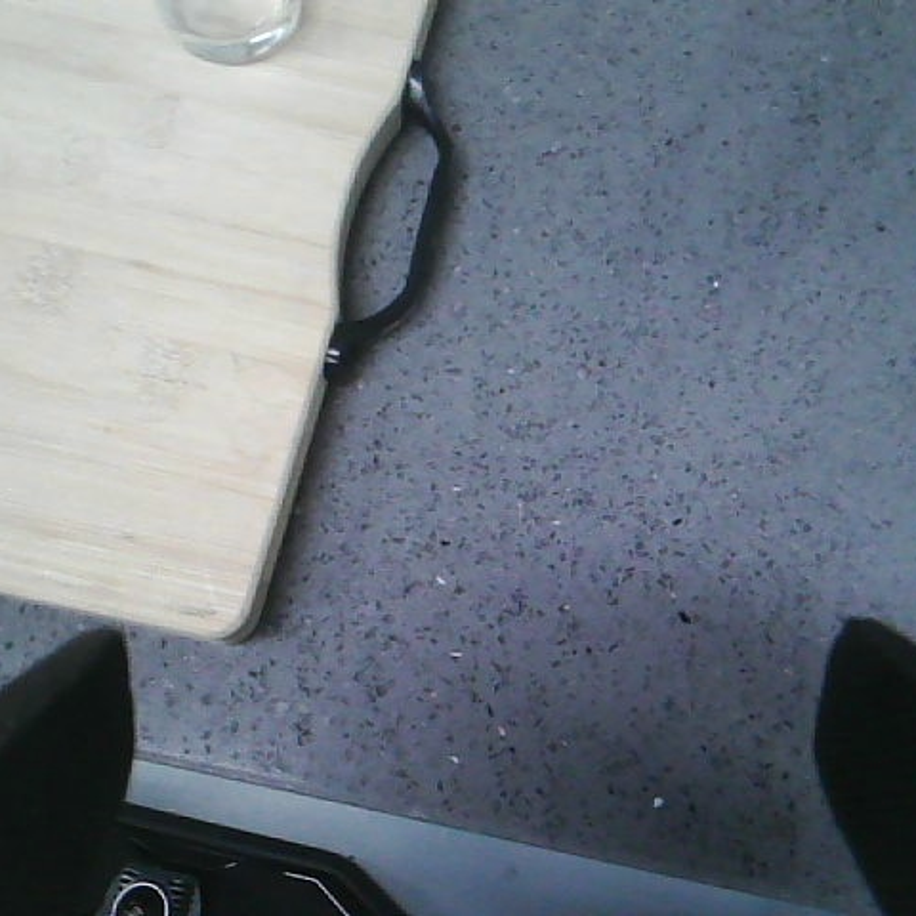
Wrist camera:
Q1. Need to align with the black handle: what's my horizontal and vertical correction in mm?
A1. About 39 mm to the left and 2 mm up.

Q2. Along the gripper's forward direction, how far do the fingertips have left to the black handle in mm?
A2. 175 mm along the approach axis.

